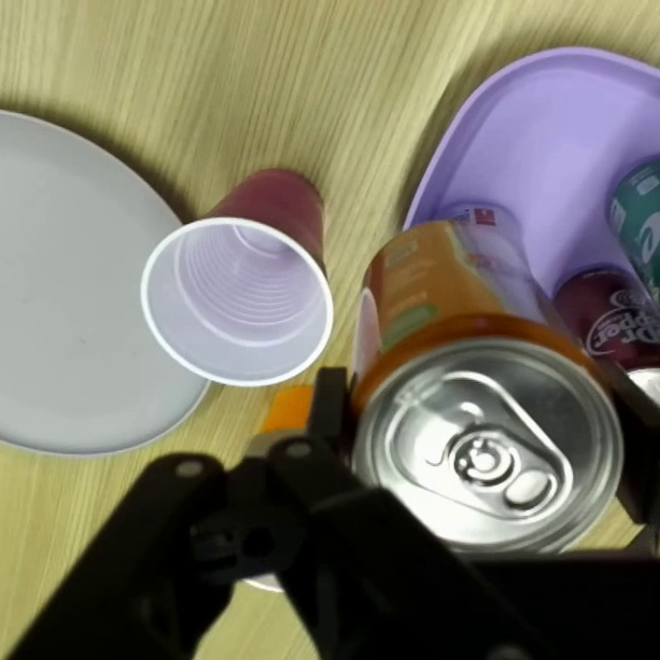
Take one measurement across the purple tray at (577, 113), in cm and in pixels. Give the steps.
True size ≈ 13.5 cm
Opposite edges: (556, 287), (652, 67)
Apparent size = √((652 − 556)² + (287 − 67)²) = 240 px
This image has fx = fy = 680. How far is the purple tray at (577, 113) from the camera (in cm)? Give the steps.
Distance = focal length × true size ÷ apparent size = 680 × 13.5 ÷ 240 = 38.2 cm
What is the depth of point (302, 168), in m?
0.412
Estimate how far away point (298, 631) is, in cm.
64.7
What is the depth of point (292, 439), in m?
0.126
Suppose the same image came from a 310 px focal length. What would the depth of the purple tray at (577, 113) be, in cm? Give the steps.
Distance = focal length × true size ÷ apparent size = 310 × 13.5 ÷ 240 = 17.4 cm
